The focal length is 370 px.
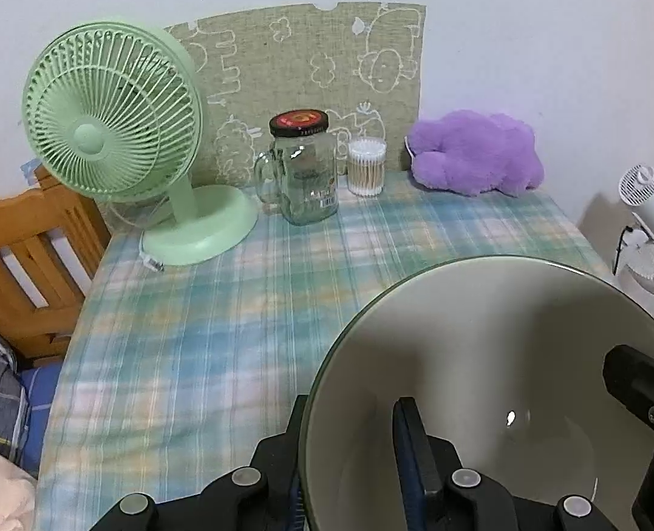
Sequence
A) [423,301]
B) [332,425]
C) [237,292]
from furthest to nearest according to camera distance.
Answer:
1. [237,292]
2. [423,301]
3. [332,425]

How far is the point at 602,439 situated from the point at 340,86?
53.1 cm

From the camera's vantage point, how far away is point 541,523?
0.06m

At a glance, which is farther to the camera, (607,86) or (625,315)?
(607,86)

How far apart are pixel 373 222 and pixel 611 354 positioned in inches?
16.00

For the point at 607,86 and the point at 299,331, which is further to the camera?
the point at 607,86

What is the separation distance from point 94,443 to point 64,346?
25.46 inches

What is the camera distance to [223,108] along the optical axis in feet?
1.67

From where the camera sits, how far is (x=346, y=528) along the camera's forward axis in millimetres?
78

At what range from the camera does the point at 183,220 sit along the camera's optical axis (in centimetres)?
49.4

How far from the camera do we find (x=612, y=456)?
10.1cm

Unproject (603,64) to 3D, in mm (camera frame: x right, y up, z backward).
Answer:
(490, 392, -469)

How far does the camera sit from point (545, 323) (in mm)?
124

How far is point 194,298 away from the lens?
416 mm

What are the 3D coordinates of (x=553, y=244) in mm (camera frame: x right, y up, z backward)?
(312, 37, -450)

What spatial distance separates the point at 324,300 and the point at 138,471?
0.844 ft

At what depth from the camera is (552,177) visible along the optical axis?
642 millimetres

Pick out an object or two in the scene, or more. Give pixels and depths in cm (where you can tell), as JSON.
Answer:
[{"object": "purple plush toy", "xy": [476, 152], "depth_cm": 50.3}, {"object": "bowl", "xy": [501, 346], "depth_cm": 13.2}, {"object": "glass jar mug", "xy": [303, 170]}, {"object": "worktop", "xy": [228, 310], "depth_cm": 39.8}, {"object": "green desk fan", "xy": [118, 128], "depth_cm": 29.0}]
